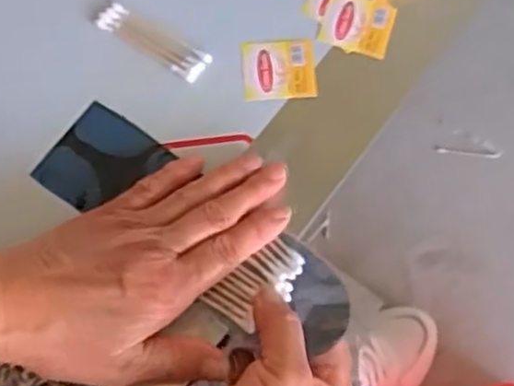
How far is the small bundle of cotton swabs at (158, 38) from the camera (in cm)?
45.5
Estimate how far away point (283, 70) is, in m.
0.453
